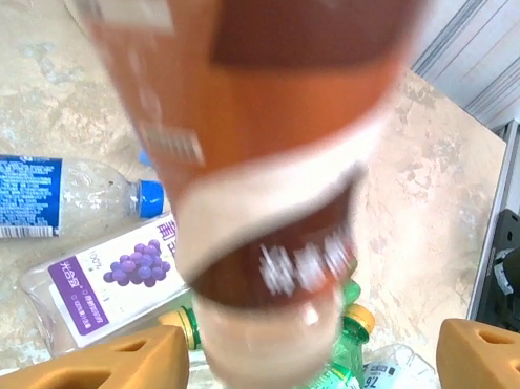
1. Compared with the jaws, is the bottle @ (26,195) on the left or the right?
left
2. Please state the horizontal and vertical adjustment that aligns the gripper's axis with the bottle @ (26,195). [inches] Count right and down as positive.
-7.3, 1.9
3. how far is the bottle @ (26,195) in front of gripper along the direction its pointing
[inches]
6.6
